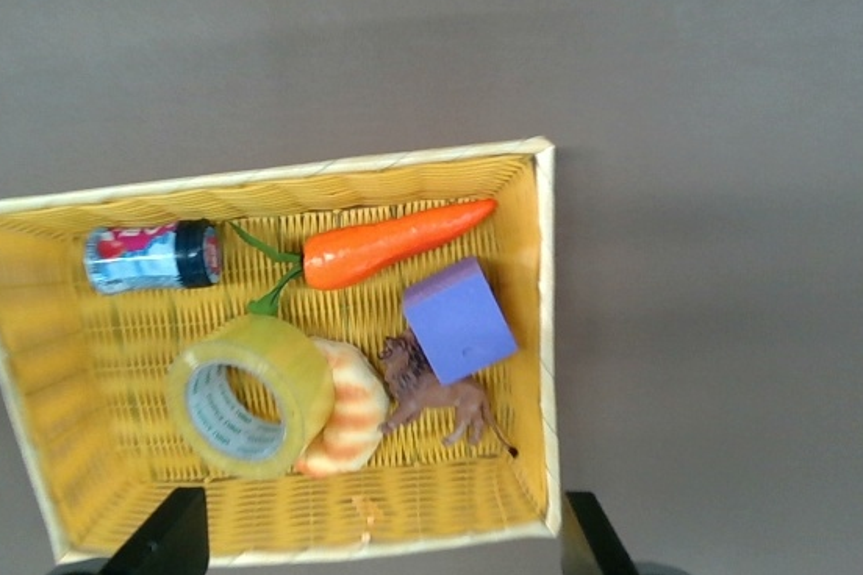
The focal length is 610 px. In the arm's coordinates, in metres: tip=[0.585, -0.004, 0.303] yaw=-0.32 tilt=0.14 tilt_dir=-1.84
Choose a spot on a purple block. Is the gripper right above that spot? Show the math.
Purple block: at (452, 313)
Going straight down, the gripper lands at: (408, 261)
Error right in the image ~ 0.030 m
Error up in the image ~ -0.023 m
Image right, in the arm's axes = (cos(yaw), sin(yaw)) = (cos(-0.32), sin(-0.32)) = (0.949, -0.315)
Image up, in the arm's axes = (-sin(yaw), cos(yaw)) = (0.315, 0.949)
Move = error right * image right + error up * image up = 0.030 * (0.949, -0.315) + (-0.023) * (0.315, 0.949) = (0.021, -0.031) m
Target = tip + move = (0.585, -0.004) + (0.021, -0.031) = (0.606, -0.035) m
Length of the move = sqrt(0.021**2 + (-0.031)**2) = 0.037 m
Lined up (within 0.02 m)? 0.037 >= 0.02, so no
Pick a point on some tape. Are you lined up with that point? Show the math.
Tape: at (244, 446)
Going straight down, the gripper lands at: (408, 261)
Error right in the image ~ -0.126 m
Error up in the image ~ -0.131 m
Image right, in the arm's axes = (cos(yaw), sin(yaw)) = (cos(-0.32), sin(-0.32)) = (0.949, -0.315)
Image up, in the arm's axes = (-sin(yaw), cos(yaw)) = (0.315, 0.949)
Move = error right * image right + error up * image up = -0.126 * (0.949, -0.315) + (-0.131) * (0.315, 0.949) = (-0.161, -0.085) m
Target = tip + move = (0.585, -0.004) + (-0.161, -0.085) = (0.424, -0.089) m
Length of the move = sqrt((-0.161)**2 + (-0.085)**2) = 0.182 m
Lined up (within 0.02 m)? 0.182 >= 0.02, so no
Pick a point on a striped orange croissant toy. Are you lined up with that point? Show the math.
Striped orange croissant toy: at (349, 439)
Going straight down, the gripper lands at: (408, 261)
Error right in the image ~ -0.048 m
Error up in the image ~ -0.131 m
Image right, in the arm's axes = (cos(yaw), sin(yaw)) = (cos(-0.32), sin(-0.32)) = (0.949, -0.315)
Image up, in the arm's axes = (-sin(yaw), cos(yaw)) = (0.315, 0.949)
Move = error right * image right + error up * image up = -0.048 * (0.949, -0.315) + (-0.131) * (0.315, 0.949) = (-0.087, -0.109) m
Target = tip + move = (0.585, -0.004) + (-0.087, -0.109) = (0.498, -0.113) m
Length of the move = sqrt((-0.087)**2 + (-0.109)**2) = 0.139 m
Lined up (within 0.02 m)? 0.139 >= 0.02, so no
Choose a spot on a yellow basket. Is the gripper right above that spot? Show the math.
Yellow basket: at (80, 357)
Going straight down, the gripper lands at: (408, 261)
Error right in the image ~ -0.260 m
Error up in the image ~ -0.073 m
Image right, in the arm's axes = (cos(yaw), sin(yaw)) = (cos(-0.32), sin(-0.32)) = (0.949, -0.315)
Image up, in the arm's axes = (-sin(yaw), cos(yaw)) = (0.315, 0.949)
Move = error right * image right + error up * image up = -0.260 * (0.949, -0.315) + (-0.073) * (0.315, 0.949) = (-0.270, 0.013) m
Target = tip + move = (0.585, -0.004) + (-0.270, 0.013) = (0.315, 0.009) m
Length of the move = sqrt((-0.270)**2 + 0.013**2) = 0.270 m
Lined up (within 0.02 m)? 0.270 >= 0.02, so no
